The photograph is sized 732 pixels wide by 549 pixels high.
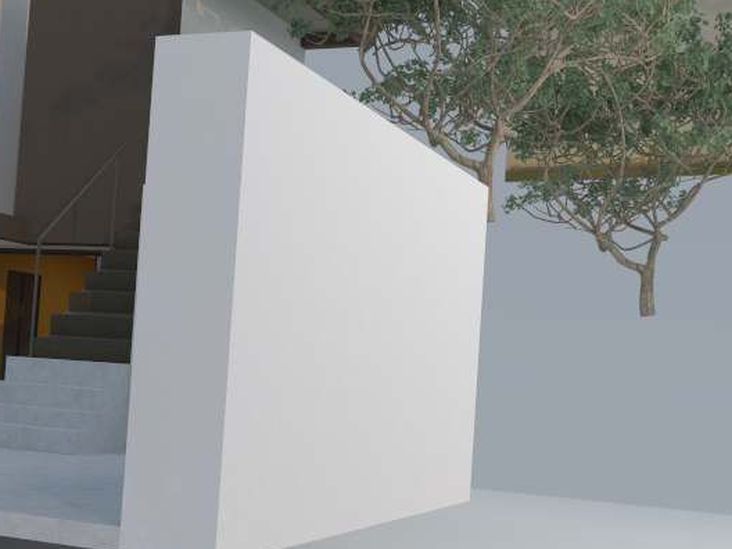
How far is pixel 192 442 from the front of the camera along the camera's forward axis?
5.34m

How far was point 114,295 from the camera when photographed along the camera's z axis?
11.0 metres

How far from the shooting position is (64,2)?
43.4ft

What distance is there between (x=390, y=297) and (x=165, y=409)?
223 centimetres

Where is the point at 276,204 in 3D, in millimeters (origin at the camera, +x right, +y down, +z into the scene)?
(-422, -328, 5748)

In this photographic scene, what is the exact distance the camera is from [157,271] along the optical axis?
216 inches

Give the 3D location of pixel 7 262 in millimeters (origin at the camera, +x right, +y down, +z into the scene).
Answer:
(-4376, -149, 14689)

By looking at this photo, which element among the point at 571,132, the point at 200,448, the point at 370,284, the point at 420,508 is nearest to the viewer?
the point at 200,448

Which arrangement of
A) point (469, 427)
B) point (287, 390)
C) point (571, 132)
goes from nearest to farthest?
point (287, 390), point (469, 427), point (571, 132)

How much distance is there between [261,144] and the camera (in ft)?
18.3

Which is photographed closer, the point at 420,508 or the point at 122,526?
the point at 122,526

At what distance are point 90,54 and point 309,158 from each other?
301 inches

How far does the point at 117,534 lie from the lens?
5.42 metres

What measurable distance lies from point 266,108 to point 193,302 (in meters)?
0.96

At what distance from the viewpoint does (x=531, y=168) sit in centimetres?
2393

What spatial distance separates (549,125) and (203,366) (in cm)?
1232

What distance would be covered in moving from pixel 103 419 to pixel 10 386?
97cm

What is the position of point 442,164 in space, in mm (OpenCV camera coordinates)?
(505, -730, 8241)

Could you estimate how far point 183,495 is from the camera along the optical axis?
5.33m

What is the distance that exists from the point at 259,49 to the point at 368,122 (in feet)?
4.72

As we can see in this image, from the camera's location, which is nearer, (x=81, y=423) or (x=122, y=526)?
(x=122, y=526)

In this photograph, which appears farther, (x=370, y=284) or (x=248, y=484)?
(x=370, y=284)

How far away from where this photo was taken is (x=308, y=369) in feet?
20.2
